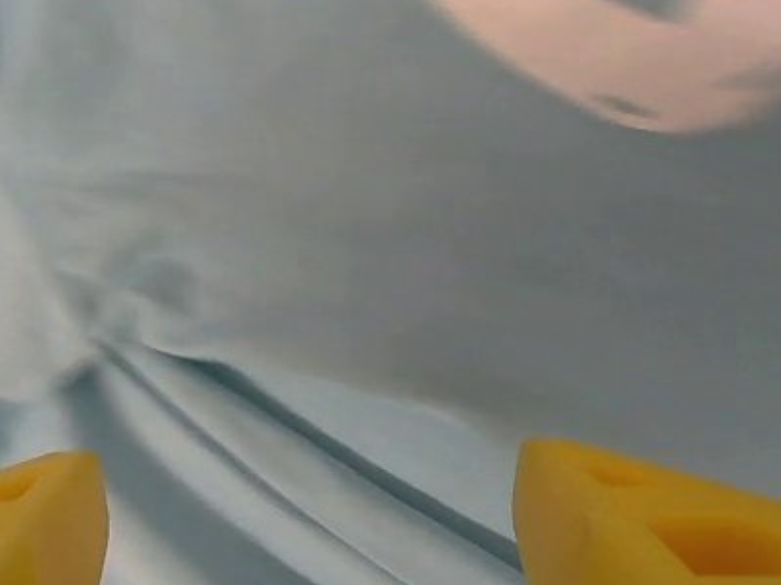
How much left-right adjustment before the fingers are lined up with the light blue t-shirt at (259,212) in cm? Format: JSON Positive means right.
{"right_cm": -0.9}
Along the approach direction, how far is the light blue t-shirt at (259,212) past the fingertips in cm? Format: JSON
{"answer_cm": 7.3}
